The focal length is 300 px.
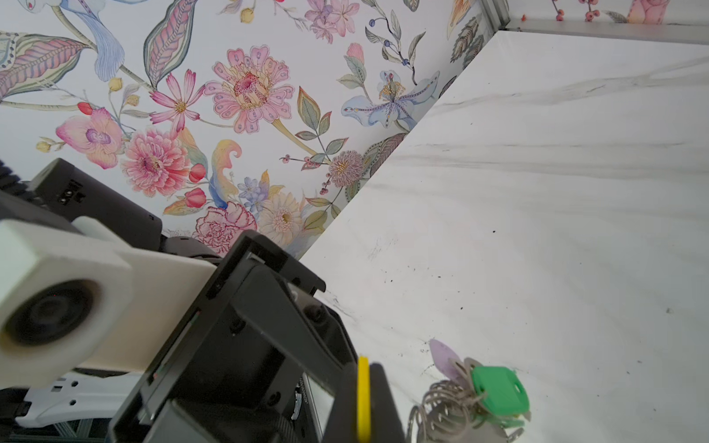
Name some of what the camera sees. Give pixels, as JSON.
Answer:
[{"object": "green tag", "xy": [500, 391]}, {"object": "pale lilac-white tag", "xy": [445, 360]}]

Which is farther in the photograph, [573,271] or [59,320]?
[573,271]

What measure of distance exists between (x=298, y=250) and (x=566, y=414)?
1.978 feet

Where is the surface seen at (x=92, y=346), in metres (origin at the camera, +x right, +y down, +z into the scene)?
(-0.085, 0.038, 0.099)

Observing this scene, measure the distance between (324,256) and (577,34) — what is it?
604 millimetres

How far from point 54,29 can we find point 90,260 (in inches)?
21.61

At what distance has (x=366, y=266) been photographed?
0.552 m

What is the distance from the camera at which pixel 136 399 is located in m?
0.132

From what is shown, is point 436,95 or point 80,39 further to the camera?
point 436,95

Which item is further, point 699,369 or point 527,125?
point 527,125

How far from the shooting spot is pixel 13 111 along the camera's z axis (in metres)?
0.447

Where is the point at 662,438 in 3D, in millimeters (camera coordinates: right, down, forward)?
(256, 169, 244)

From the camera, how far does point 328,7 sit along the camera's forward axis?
1.731 ft

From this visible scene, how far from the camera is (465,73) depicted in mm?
616

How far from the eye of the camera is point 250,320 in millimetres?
124

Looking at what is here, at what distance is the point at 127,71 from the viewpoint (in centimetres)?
47.1

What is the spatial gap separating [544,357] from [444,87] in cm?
57.4

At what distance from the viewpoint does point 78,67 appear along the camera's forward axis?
0.449 m
